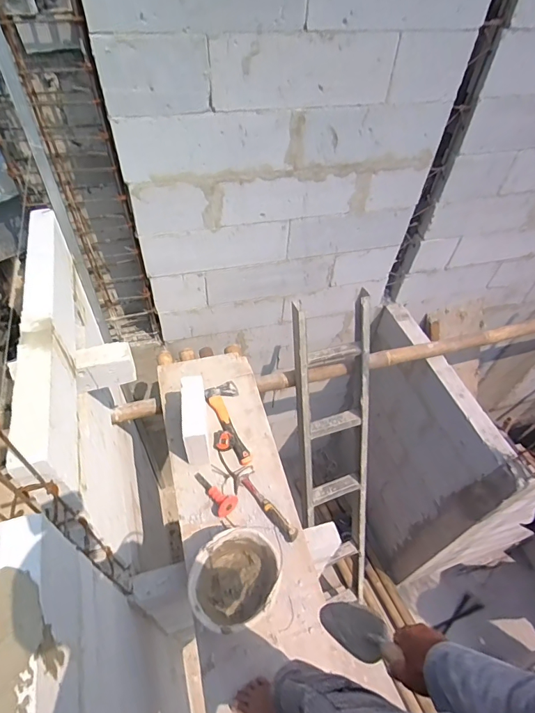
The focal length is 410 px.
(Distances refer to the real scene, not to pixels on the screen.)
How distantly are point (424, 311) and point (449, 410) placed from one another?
2.367 ft

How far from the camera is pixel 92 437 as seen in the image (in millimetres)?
1234

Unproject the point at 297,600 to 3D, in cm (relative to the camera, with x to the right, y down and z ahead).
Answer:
(8.6, 70.9, 119.1)

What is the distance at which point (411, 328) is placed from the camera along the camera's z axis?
86.21 inches

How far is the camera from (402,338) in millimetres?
2196

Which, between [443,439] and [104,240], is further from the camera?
[443,439]

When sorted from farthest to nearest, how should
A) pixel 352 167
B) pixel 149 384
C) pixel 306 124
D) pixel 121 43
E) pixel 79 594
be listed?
pixel 149 384 > pixel 352 167 > pixel 306 124 > pixel 121 43 > pixel 79 594

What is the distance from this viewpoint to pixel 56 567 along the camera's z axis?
0.749 m

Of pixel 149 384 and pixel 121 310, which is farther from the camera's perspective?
pixel 149 384

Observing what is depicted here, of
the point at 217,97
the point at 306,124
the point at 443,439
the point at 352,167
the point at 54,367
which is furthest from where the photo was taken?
the point at 443,439

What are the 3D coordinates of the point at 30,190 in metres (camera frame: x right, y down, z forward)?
(-0.864, -0.605, 1.493)

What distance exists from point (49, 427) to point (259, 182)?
1.136 m

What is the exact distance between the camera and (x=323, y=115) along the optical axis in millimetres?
1450

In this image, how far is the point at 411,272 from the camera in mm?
2178

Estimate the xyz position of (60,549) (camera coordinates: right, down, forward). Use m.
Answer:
(-0.399, 0.372, 0.793)

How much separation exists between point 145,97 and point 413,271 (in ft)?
4.947

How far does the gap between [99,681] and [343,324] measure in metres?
1.802

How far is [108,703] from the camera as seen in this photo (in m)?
0.891

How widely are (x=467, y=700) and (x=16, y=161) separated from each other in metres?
1.800

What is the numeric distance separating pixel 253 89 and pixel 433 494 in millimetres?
1989

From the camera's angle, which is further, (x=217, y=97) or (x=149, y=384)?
(x=149, y=384)

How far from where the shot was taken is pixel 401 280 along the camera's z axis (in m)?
2.210

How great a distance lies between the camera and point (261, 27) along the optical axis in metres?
1.219
